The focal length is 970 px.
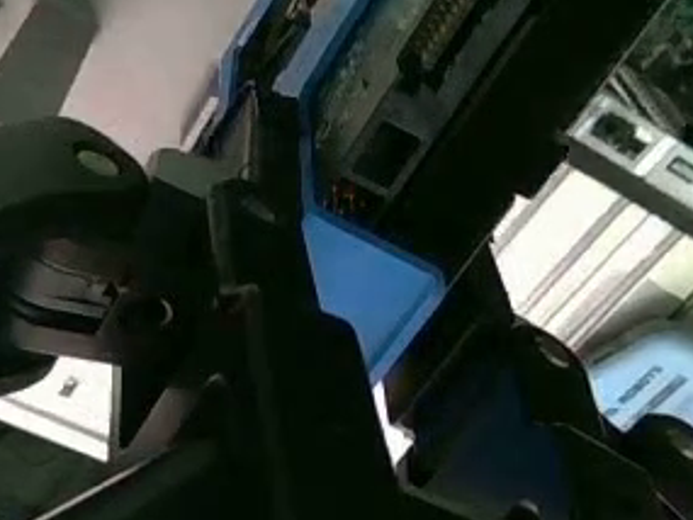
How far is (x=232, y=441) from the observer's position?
0.08 meters

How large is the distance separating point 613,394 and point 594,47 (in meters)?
0.46

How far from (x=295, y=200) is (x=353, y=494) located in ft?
0.17

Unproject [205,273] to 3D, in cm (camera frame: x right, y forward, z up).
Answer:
(-1.7, 11.3, -0.2)

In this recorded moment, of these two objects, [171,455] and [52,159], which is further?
[52,159]

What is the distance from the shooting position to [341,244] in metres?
0.12

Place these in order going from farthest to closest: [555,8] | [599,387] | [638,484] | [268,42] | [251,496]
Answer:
[599,387]
[268,42]
[555,8]
[638,484]
[251,496]

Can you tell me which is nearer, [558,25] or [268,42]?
[558,25]

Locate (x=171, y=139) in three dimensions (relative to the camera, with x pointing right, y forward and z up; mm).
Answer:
(-88, 481, 60)

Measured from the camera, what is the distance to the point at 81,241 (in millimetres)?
103

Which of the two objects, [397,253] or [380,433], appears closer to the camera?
[380,433]

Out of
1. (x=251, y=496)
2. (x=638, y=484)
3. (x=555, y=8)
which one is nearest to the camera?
(x=251, y=496)

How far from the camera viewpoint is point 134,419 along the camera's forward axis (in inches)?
4.15

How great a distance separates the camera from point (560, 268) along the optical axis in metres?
0.55

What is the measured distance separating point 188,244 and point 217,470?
0.122 feet

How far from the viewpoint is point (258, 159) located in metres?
0.13

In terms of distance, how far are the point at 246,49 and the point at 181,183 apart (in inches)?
3.88

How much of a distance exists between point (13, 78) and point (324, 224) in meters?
0.28

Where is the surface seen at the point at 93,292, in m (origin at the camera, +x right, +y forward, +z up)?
(-0.028, 0.107, -0.004)

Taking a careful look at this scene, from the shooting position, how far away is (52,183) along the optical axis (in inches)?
3.89

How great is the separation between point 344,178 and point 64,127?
0.04 meters

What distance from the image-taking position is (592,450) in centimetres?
10.2

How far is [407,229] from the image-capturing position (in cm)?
13.3
